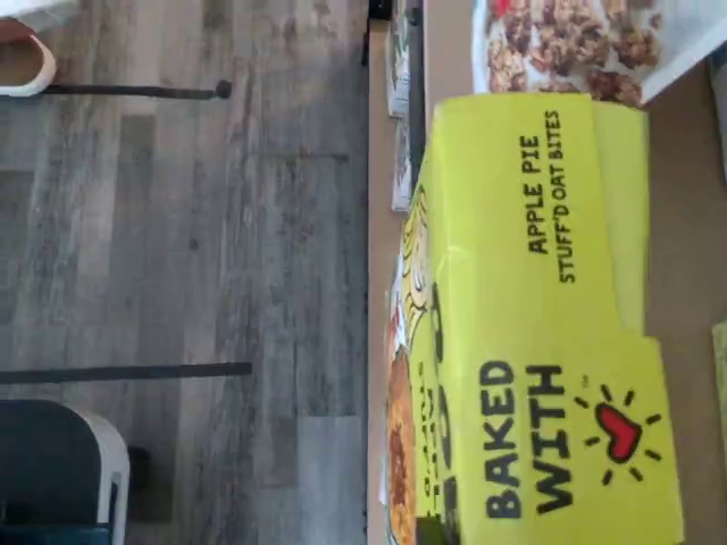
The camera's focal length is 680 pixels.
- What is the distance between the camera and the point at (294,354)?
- 40.8 in
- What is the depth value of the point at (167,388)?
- 39.8 in
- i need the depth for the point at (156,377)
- 40.0 in
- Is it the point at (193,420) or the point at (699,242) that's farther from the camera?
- the point at (193,420)
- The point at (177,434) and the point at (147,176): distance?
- 16.3 in
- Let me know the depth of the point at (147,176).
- 43.5 in
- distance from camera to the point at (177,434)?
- 39.1 in
